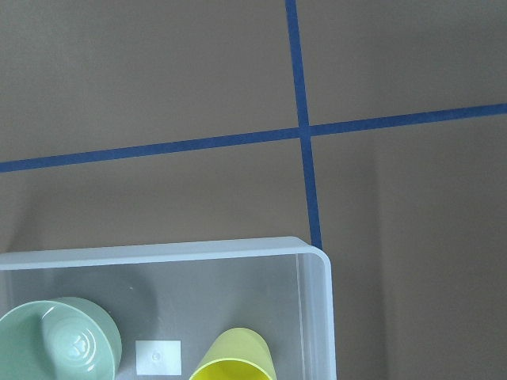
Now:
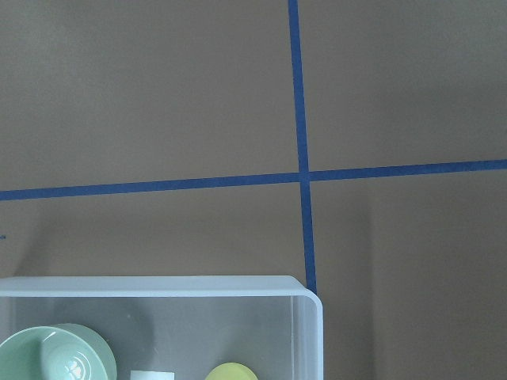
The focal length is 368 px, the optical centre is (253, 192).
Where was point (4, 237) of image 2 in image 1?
out of view
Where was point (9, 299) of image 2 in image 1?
[4, 276]
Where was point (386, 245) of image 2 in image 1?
[392, 198]
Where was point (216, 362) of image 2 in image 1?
[223, 328]
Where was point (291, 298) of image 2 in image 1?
[297, 257]
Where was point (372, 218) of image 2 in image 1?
[378, 172]
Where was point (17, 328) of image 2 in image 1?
[15, 303]
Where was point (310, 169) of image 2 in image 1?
[310, 124]
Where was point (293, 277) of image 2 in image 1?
[298, 238]
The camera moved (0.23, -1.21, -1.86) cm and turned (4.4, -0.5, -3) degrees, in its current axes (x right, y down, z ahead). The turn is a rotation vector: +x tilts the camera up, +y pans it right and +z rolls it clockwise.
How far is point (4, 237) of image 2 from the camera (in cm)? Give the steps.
Match in image 1: out of view, so can't triangulate
Estimated depth ≈ 38.7 cm
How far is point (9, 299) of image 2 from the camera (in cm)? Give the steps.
Match in image 1: (4, 276)
Lens distortion: small
Corrected for the turn = (4, 276) rotated by (-4.4, 0.5, 3) degrees = (-1, 292)
Shift in x = -1 - 9 = -10 px
Pixels from centre = -1 - 253 = -254 px
Depth = (focal length × move right - pixels from centre × move ahead) / shift = (368 × 0.23 - (-254) × (-1.86)) / (-10) = (84.64 - 472.44) / (-10) = -387.8 / (-10) = 38.8 cm
